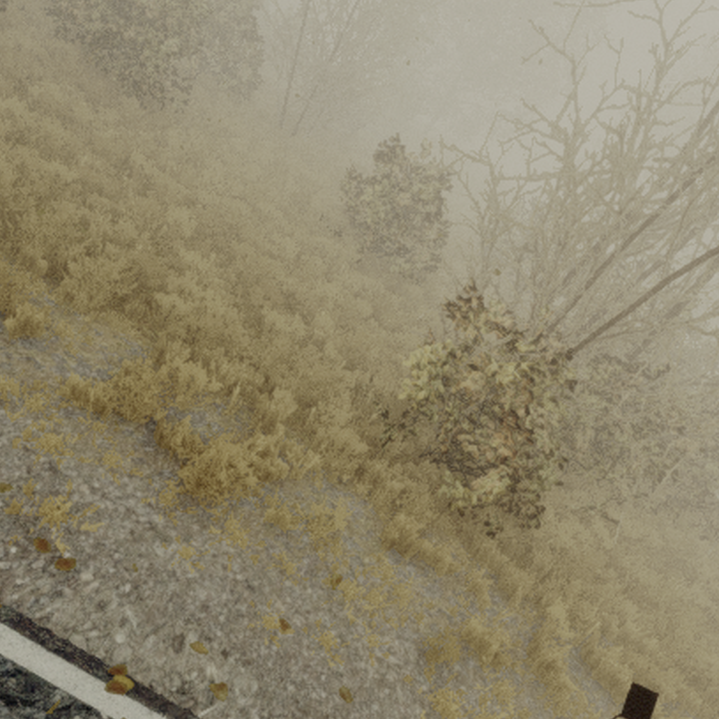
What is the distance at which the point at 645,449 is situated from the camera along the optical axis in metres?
8.97

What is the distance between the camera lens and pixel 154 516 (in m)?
4.95

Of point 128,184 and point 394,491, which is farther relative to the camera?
point 128,184

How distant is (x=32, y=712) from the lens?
3.23 meters

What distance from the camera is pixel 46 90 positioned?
9857mm

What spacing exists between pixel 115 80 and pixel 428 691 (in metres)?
13.2

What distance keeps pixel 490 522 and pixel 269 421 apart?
318 centimetres

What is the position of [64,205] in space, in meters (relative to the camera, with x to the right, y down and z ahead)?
(-4.08, -2.10, 7.77)

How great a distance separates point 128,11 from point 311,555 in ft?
41.3

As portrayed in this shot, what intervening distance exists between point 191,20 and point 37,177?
7.40 meters

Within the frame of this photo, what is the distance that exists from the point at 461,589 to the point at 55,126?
8995 millimetres

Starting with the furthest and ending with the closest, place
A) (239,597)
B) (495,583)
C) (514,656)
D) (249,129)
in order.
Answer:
(249,129)
(495,583)
(514,656)
(239,597)

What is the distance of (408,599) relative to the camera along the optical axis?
19.2 ft

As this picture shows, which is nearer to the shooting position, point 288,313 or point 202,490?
point 202,490

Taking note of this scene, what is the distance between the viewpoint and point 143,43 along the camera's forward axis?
41.4ft

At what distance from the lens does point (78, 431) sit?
17.1 feet

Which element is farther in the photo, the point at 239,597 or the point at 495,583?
the point at 495,583

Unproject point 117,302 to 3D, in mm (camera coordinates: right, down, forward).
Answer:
(-3197, -729, 7384)

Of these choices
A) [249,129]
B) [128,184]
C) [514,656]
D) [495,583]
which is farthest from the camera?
[249,129]

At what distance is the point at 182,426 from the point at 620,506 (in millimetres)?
8548

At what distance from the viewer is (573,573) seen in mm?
7551
